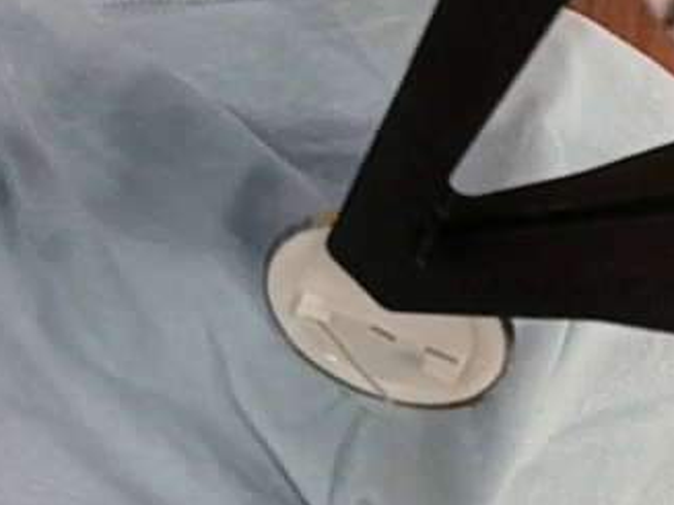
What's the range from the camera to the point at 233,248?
around 14.0 cm
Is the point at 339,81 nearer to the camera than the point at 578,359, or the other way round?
the point at 578,359
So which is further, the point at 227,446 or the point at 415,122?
the point at 227,446
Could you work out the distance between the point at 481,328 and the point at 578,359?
around 4.7 cm
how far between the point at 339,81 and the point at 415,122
around 10.3 cm
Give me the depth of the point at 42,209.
around 13.9 cm
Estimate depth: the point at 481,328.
around 11.0 cm
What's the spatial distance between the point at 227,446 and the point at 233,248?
around 4.0 cm
